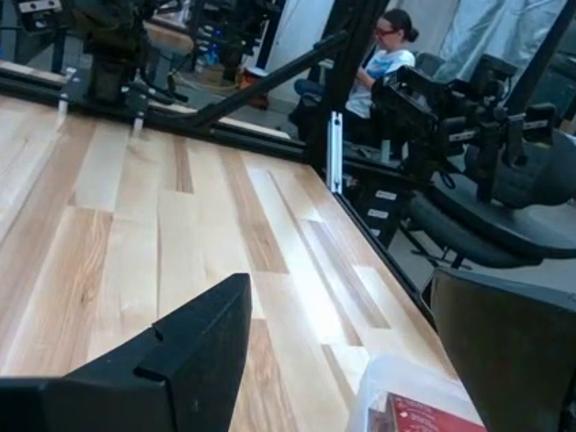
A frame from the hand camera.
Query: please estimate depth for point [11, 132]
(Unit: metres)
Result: 0.574
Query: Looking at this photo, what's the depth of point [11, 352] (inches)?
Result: 10.9
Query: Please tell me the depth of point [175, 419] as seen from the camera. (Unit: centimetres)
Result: 6.6
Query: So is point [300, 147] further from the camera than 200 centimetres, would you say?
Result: no
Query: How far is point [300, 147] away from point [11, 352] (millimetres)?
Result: 687
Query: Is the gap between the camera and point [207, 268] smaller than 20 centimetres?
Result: no
